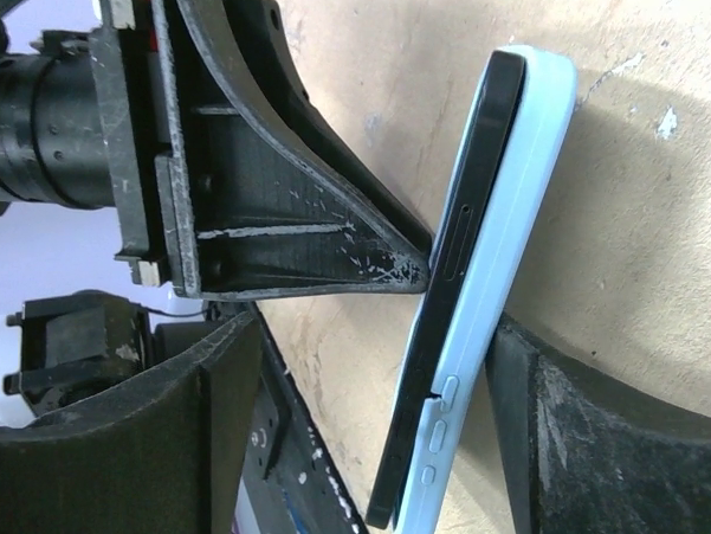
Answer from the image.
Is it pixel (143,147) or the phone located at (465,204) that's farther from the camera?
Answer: pixel (143,147)
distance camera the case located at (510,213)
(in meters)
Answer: 0.113 metres
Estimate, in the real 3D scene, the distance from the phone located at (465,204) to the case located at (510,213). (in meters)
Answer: 0.010 metres
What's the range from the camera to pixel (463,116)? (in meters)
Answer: 0.196 metres
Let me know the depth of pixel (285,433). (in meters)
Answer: 0.348 metres
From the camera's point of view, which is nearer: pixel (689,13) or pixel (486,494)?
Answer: pixel (689,13)
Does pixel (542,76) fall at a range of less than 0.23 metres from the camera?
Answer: yes
